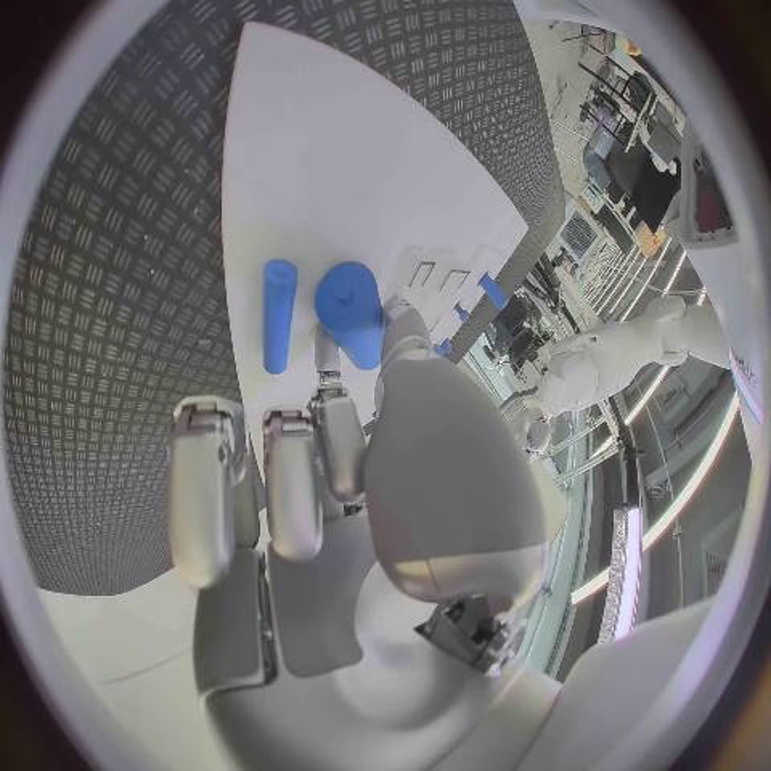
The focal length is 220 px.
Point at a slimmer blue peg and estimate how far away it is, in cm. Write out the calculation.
Position in the image: (280, 314)
Edge pixels: (280, 259), (280, 373)
Apparent size = 373 − 259 = 114 px
Real size ≈ 4.8 cm
Depth = focal length × real size / apparent size = 220 × 4.8 / 114 = 9.3 cm
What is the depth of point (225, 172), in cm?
4.7
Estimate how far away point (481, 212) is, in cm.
15.7
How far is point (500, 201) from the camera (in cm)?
16.2
